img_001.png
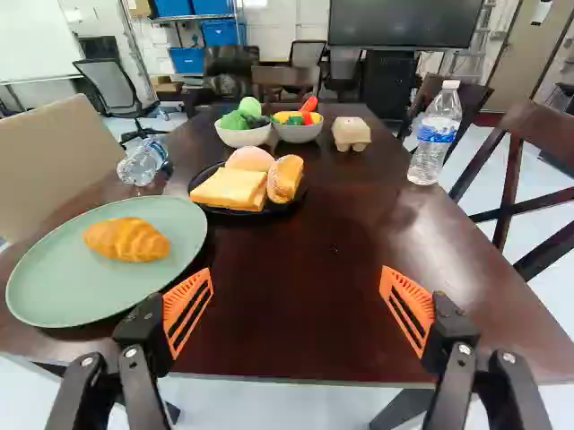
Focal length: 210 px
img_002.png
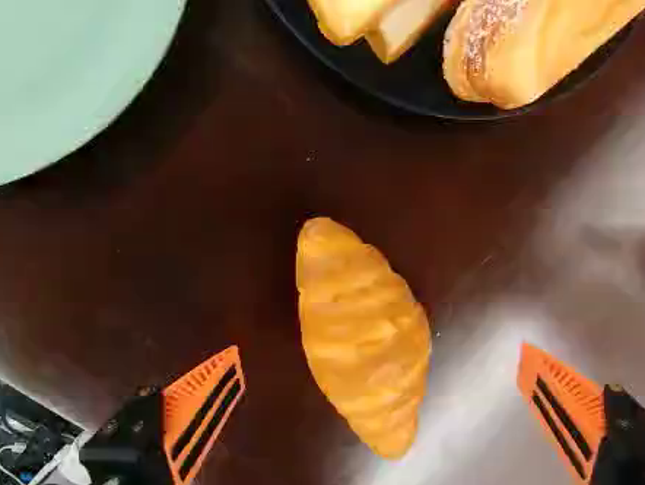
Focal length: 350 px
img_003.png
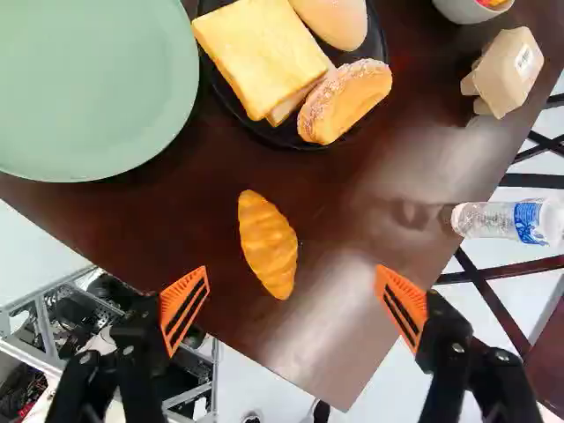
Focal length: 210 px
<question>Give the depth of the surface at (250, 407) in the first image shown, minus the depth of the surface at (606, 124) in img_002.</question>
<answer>51.6cm</answer>
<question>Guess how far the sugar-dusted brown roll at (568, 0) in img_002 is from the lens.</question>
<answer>14.0cm</answer>
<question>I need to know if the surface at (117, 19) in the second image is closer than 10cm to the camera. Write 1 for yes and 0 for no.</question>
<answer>0</answer>
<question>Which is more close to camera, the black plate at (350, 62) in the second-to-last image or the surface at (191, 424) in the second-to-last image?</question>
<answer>The surface at (191, 424) in the second-to-last image</answer>
